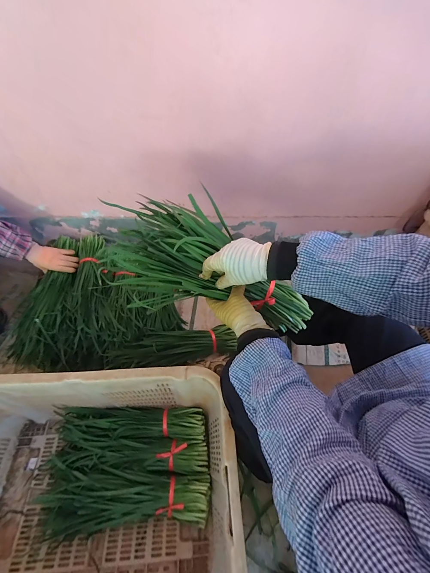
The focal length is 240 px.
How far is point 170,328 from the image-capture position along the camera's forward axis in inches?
32.55

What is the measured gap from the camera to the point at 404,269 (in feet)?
0.964

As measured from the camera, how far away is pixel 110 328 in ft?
2.507

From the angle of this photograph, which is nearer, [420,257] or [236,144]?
[420,257]

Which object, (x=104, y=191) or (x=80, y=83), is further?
(x=104, y=191)

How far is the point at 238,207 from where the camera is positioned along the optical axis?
32.73 inches

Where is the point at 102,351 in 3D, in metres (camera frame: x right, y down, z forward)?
(-0.349, 0.200, 0.745)

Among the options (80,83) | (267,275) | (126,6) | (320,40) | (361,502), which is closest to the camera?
(361,502)

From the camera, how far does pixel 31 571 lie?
550 millimetres

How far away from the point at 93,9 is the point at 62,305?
698 millimetres

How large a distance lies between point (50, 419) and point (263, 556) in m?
0.669

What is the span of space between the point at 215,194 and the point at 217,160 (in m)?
0.107

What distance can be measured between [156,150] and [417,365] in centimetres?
78.4

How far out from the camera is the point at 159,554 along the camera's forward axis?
58.1 cm

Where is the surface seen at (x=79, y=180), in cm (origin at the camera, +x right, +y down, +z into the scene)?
(-42.1, -32.9, 74.5)

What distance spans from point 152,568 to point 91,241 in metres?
0.924

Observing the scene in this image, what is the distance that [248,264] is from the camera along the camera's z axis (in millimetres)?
384

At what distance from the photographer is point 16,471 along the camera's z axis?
2.103 feet

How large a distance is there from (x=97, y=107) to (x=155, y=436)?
86.0 centimetres

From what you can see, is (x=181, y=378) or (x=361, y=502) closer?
(x=361, y=502)

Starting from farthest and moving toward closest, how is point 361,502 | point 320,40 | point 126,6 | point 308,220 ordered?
point 308,220, point 320,40, point 126,6, point 361,502

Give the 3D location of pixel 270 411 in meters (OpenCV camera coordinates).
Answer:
(0.075, 0.167, 0.323)

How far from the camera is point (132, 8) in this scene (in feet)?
1.523
